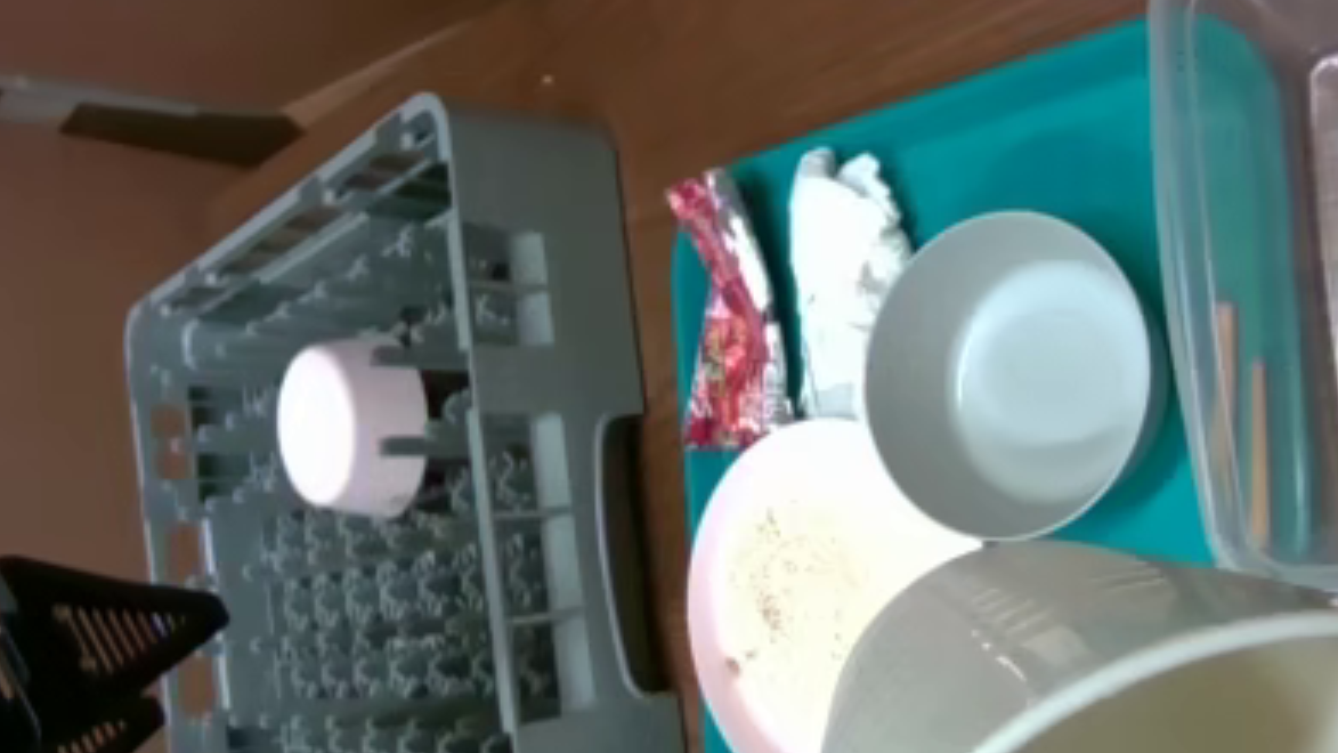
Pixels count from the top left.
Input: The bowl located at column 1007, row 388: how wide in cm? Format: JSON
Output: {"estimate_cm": 11.4}
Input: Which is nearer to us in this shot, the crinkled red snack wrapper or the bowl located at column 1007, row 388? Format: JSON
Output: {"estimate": "bowl"}
